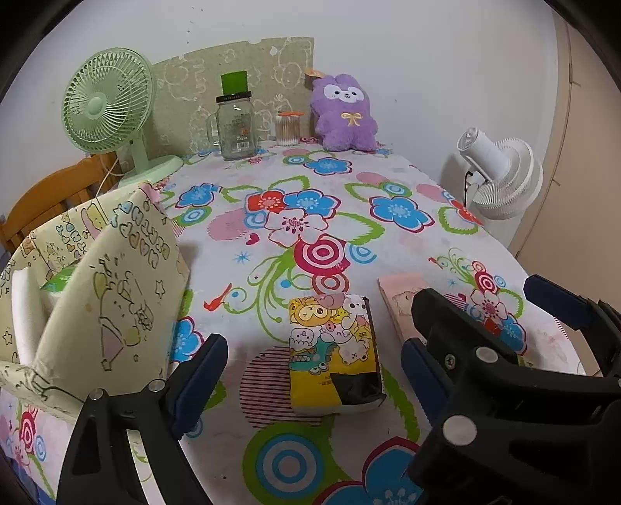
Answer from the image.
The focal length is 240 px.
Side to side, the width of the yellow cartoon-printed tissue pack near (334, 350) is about 4.8 cm.
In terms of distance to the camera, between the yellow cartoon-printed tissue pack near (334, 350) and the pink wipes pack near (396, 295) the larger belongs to the pink wipes pack.
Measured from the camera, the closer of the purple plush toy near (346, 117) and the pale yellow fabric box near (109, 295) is the pale yellow fabric box.
